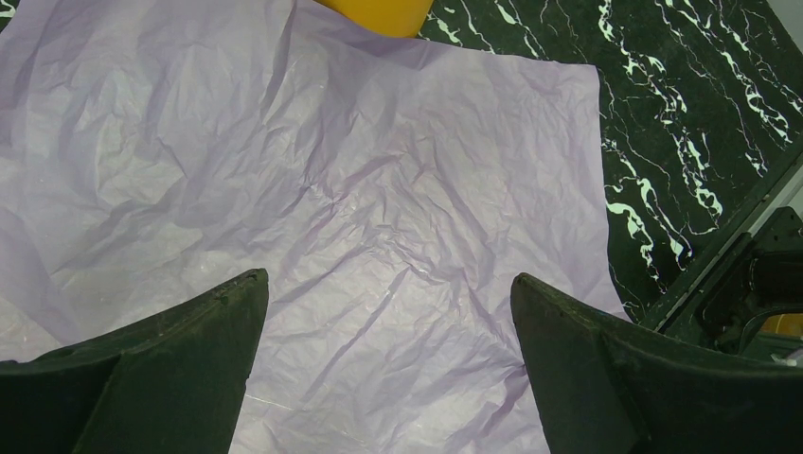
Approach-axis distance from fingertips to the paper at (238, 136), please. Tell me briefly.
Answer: 6.5 inches along the approach axis.
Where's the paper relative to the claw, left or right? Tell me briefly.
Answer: Left, judging by the image.
